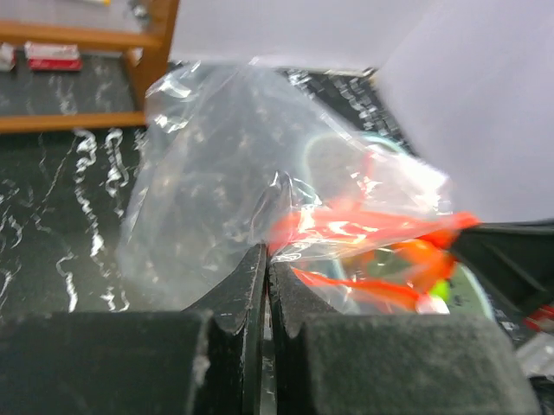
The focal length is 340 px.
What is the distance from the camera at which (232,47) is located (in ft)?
2.306

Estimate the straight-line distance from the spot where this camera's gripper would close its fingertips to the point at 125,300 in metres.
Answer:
0.318

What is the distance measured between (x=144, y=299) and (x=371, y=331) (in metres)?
0.424

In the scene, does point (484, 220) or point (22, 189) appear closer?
point (22, 189)

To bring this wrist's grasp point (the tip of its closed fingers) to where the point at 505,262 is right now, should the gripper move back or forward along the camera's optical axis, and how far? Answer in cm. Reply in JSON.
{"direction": "forward", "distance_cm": 9.2}

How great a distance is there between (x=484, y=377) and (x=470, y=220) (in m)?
0.274

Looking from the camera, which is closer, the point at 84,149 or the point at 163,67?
the point at 163,67

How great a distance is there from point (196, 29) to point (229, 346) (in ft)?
2.321

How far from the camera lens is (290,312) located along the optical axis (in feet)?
0.257

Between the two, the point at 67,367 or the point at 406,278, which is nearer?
the point at 67,367

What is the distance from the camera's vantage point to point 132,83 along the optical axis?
57.5 centimetres

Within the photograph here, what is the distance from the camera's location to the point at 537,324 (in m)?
0.225

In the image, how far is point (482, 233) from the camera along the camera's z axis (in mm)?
251

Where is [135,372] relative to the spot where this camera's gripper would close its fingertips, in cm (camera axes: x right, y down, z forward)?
(-1.0, -0.4, -11.9)

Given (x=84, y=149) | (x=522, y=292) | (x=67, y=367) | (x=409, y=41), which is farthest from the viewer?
(x=409, y=41)

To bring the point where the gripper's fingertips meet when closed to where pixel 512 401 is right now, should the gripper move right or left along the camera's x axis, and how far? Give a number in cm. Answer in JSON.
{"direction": "right", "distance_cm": 2.2}

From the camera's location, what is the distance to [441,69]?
0.801m

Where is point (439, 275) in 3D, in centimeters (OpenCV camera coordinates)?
(13.2, 5.1, 26.5)

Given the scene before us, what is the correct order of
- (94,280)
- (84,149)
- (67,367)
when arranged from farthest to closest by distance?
(84,149) > (94,280) > (67,367)

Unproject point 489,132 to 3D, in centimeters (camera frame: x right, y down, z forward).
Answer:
(47.3, -16.7, 72.5)

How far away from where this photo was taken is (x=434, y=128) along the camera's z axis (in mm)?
830

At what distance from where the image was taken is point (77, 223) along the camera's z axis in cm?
42.5

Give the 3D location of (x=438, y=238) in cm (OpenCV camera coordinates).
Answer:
(13.2, 2.2, 26.6)

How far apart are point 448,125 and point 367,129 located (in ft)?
0.642

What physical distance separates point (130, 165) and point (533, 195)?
75.4cm

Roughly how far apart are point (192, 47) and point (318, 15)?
27.8 cm

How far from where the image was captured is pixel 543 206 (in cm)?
66.0
